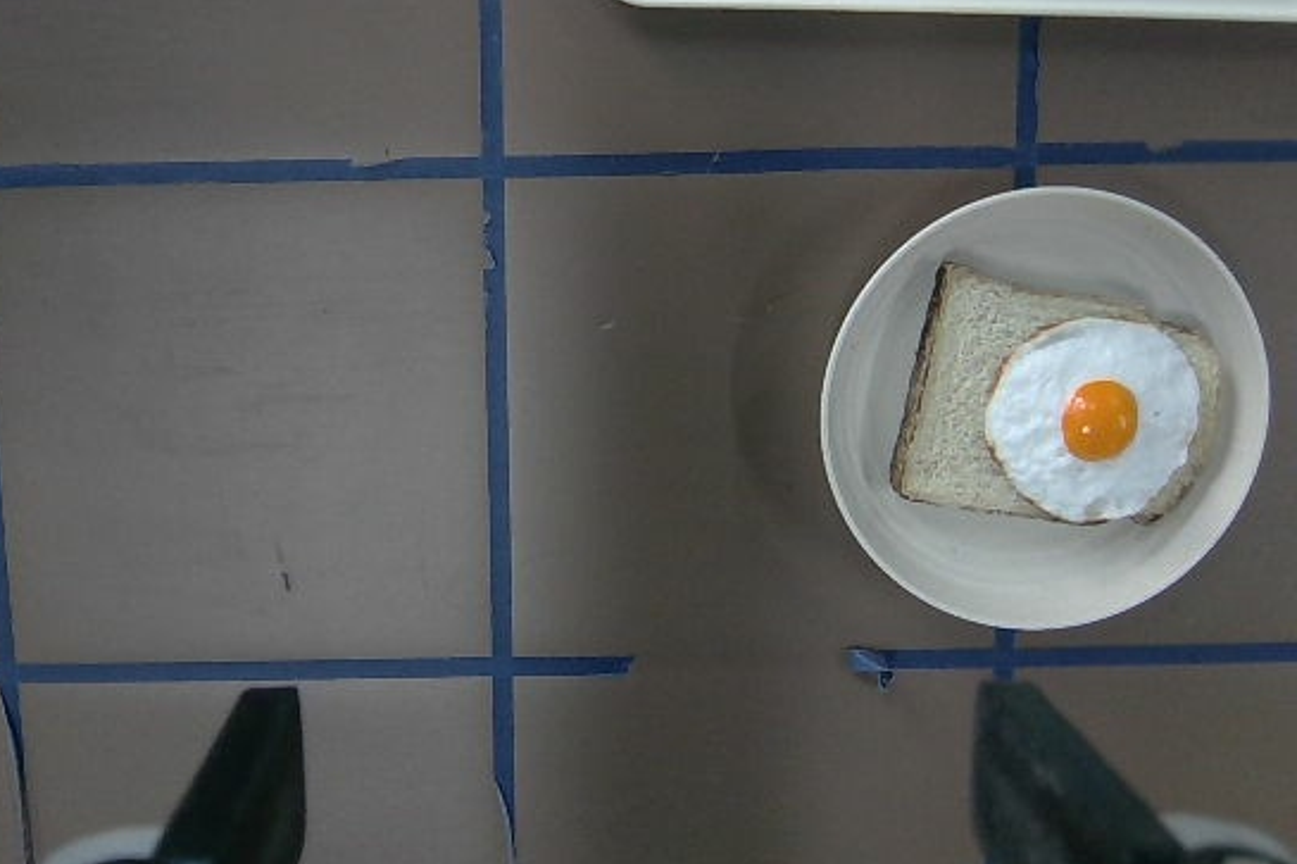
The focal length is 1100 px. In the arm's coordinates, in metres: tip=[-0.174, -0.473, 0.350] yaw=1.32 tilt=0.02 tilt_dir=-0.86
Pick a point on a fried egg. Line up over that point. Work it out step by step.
Fried egg: at (1093, 415)
Where the gripper would land: (577, 348)
Error right in the image ≈ 0.226 m
Error up in the image ≈ -0.027 m
Image right, in the arm's axes = (cos(yaw), sin(yaw)) = (cos(1.32), sin(1.32)) = (0.248, 0.969)
Image up, in the arm's axes = (-sin(yaw), cos(yaw)) = (-0.969, 0.248)
Move = error right × image right + error up × image up = 0.226 × (0.248, 0.969) + (-0.027) × (-0.969, 0.248) = (0.082, 0.212) m
New position = tip + move = (-0.174, -0.473) + (0.082, 0.212) = (-0.092, -0.261) m
Length of the move = √(0.082² + 0.212²) = 0.227 m
Lined up before moving (within 0.02 m)? 0.227 ≥ 0.02, so no
